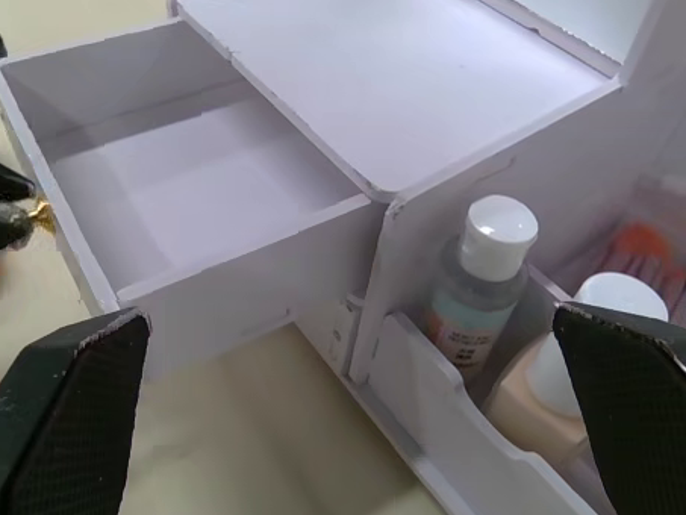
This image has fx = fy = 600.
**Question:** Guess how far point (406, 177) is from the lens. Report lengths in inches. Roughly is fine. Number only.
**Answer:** 8

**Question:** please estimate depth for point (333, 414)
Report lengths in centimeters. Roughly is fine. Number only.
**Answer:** 28

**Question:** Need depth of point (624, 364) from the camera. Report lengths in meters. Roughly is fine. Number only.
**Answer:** 0.08

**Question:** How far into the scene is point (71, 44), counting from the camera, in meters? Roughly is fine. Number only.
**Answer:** 0.24

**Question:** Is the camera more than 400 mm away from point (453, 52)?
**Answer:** no

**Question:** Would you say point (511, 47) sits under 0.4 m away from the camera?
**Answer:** yes

